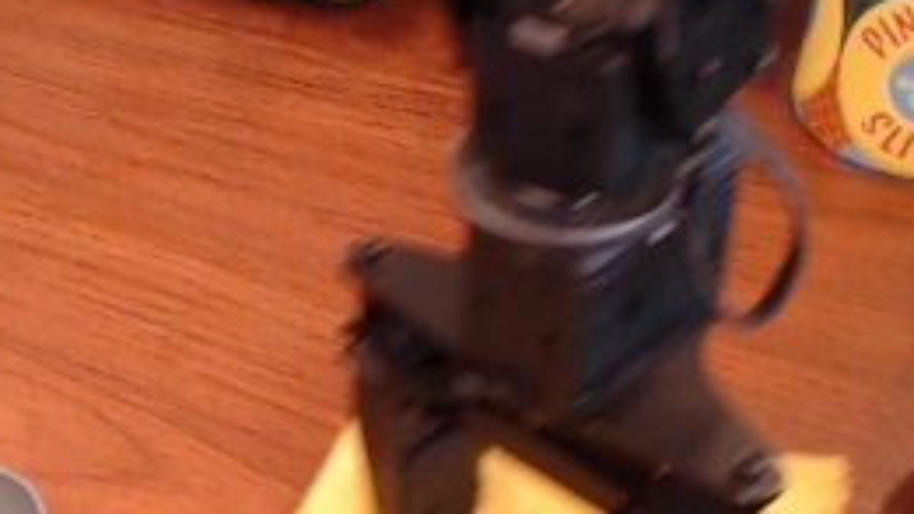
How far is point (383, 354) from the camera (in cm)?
43.3
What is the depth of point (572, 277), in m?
0.37
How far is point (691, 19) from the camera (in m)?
0.34
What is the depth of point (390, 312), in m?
0.44
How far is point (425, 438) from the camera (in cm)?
44.3
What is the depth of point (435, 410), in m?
0.44
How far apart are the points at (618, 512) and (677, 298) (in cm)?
4.2
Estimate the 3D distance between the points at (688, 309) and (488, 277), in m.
0.04
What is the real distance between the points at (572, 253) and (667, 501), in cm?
5.8
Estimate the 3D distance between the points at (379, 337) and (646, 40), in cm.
10.5
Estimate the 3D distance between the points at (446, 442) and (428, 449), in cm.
0.6
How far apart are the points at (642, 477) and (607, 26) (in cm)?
9.8
